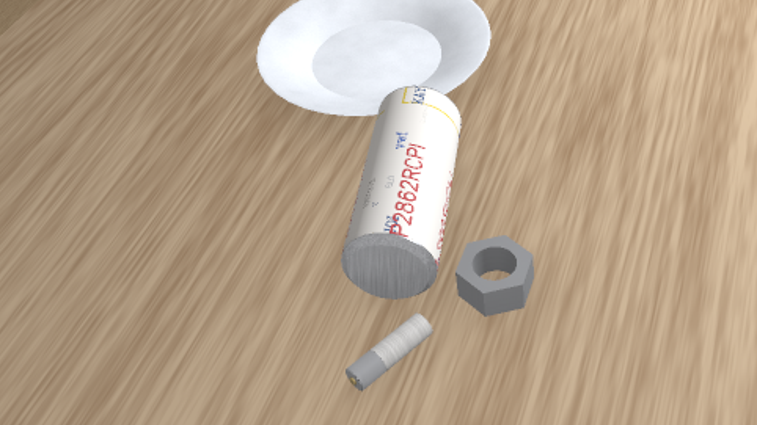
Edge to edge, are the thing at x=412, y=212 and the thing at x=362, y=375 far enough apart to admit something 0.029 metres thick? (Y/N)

N

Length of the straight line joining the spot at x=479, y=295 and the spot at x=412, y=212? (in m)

0.058

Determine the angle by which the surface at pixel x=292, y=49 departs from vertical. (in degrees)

66

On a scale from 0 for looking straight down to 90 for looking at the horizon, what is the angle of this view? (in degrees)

45

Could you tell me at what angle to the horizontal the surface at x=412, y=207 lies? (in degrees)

28

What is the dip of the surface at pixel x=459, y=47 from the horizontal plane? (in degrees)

24

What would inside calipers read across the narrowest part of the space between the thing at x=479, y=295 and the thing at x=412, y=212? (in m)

0.010

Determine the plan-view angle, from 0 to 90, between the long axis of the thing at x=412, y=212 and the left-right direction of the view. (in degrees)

81

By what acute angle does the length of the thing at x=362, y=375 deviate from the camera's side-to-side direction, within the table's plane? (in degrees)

41

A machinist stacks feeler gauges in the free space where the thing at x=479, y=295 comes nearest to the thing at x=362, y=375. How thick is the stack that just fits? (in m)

0.030

